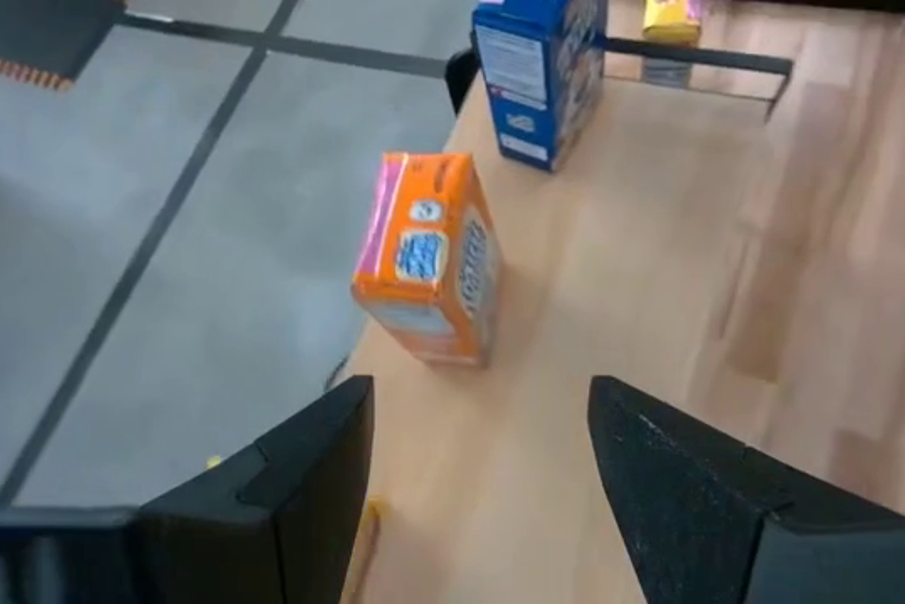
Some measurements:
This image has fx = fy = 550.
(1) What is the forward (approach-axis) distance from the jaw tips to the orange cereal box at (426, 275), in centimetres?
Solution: Approximately 11.4 cm.
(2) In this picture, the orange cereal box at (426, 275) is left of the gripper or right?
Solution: Left.
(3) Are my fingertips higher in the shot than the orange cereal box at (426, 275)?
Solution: No.
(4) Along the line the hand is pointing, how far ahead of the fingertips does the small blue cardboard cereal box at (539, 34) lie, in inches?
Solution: Approximately 7.3 in.
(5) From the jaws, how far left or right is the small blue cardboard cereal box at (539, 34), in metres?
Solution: Right: 0.036 m.
